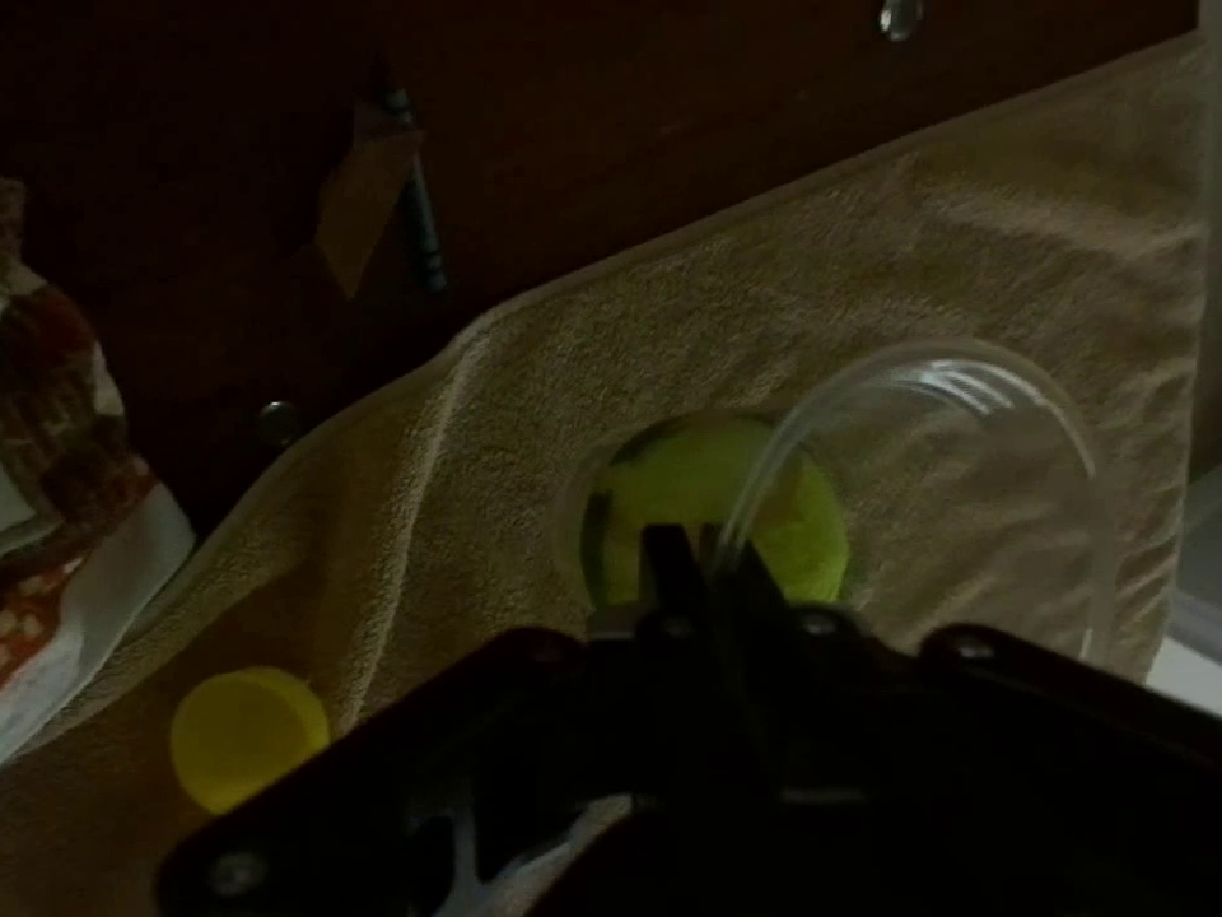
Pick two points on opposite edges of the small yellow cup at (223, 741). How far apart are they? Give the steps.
Real size ≈ 6.0 cm
Endpoints: (175, 774), (308, 685)
Size in pixels = √((308 - 175)² + (774 - 685)²) = 160 px
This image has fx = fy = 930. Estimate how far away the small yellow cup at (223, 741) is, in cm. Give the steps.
Distance from the camera = focal length · real size / size in pixels = 930 · 6.0 / 160 = 34.9 cm
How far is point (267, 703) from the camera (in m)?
0.363
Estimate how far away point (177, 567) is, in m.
0.341
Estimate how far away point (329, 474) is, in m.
0.372
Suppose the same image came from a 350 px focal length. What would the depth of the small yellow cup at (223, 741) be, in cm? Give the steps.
Distance from the camera = focal length · real size / size in pixels = 350 · 6.0 / 160 = 13.1 cm
